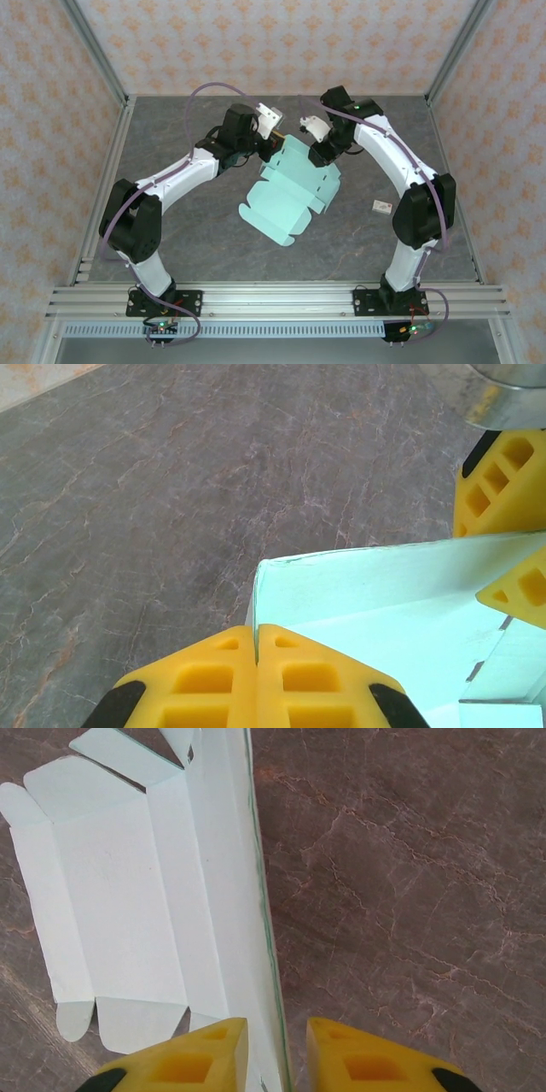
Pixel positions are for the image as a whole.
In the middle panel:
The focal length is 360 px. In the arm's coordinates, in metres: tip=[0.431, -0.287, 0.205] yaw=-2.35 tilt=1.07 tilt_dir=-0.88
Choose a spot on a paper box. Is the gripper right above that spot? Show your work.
Paper box: pixel (392, 592)
Going straight down, the gripper lands at: (213, 714)
Offset right in the image ≈ 0.052 m
Offset up in the image ≈ 0.024 m
Image right, in the arm's axes = (cos(yaw), sin(yaw)) = (cos(-2.35), sin(-2.35)) = (-0.703, -0.711)
Image up, in the arm's axes = (-sin(yaw), cos(yaw)) = (0.711, -0.703)
Move = offset right × image right + offset up × image up = 0.052 × (-0.703, -0.711) + 0.024 × (0.711, -0.703) = (-0.019, -0.054) m
Target = tip + move = (0.431, -0.287) + (-0.019, -0.054) = (0.412, -0.341) m
Distance to move = √((-0.019)² + (-0.054)²) = 0.057 m
Lined up (within 0.02 m)? 0.057 ≥ 0.02, so no
